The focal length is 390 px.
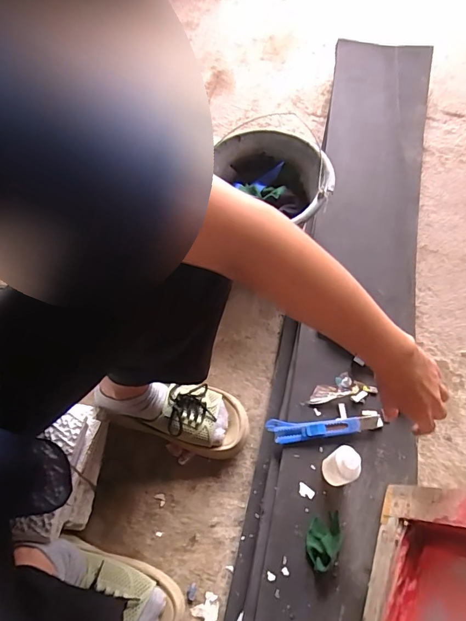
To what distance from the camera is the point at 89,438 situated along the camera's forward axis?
1.787 feet

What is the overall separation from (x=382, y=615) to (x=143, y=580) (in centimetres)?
28.6

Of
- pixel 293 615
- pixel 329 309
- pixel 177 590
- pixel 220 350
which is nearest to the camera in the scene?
pixel 329 309

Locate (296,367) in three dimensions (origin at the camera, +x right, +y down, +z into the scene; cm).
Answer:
(9.8, 8.8, 61.3)

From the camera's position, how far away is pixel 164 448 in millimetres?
615

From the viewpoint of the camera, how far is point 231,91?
3.327 ft

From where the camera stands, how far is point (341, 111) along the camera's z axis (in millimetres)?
932

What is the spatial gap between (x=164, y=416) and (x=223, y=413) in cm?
9.3

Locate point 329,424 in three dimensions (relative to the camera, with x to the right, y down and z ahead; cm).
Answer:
(13.9, 16.3, 56.5)

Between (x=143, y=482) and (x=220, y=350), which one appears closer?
(x=143, y=482)

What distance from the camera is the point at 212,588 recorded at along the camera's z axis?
527mm

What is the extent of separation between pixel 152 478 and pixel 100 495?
76 millimetres

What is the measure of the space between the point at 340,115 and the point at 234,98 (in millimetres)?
275

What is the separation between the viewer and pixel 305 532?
0.51 m

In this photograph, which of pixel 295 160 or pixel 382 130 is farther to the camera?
pixel 382 130

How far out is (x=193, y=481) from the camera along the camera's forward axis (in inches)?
23.52

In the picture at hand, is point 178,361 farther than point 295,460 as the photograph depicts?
No

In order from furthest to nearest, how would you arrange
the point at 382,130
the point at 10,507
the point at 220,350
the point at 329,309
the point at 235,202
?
the point at 382,130 → the point at 220,350 → the point at 10,507 → the point at 329,309 → the point at 235,202

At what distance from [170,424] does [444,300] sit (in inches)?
21.65

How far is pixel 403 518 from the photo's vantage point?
469mm

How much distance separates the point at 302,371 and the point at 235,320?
17.4 centimetres

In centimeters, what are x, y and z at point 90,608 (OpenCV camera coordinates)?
(-15.0, 31.2, 41.3)

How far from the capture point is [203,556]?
1.799ft
